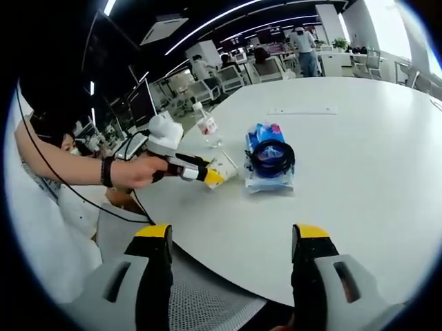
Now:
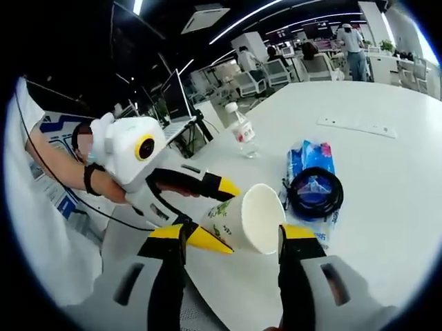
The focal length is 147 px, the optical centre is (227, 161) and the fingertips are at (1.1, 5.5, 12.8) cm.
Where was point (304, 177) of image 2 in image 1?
[261, 148]
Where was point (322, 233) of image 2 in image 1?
[285, 181]
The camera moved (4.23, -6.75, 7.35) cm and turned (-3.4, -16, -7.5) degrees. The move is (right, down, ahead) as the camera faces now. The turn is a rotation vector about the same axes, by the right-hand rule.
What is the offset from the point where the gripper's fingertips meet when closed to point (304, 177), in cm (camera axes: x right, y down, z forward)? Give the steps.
Match in image 1: (261, 148)
Lens distortion: too large to triangulate
Depth by eye ≈ 25.0 cm
Right of the camera ≈ 14.5 cm
Down from the camera ≈ 3.0 cm
From the fingertips = (right, down, depth) - fingertips = (14.5, 3.0, 25.0) - (1.1, 5.5, 12.8) = (13.4, -2.5, 12.2) cm
Between the fingers? no
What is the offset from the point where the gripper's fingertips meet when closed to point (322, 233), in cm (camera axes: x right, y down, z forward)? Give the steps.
Match in image 1: (285, 181)
Lens distortion: too large to triangulate
Depth by eye ≈ 17.5 cm
Right of the camera ≈ 15.0 cm
Down from the camera ≈ 11.4 cm
From the fingertips = (right, down, depth) - fingertips = (15.0, 11.4, 17.5) - (1.1, 5.5, 12.8) = (13.9, 5.9, 4.7) cm
Between the fingers? no
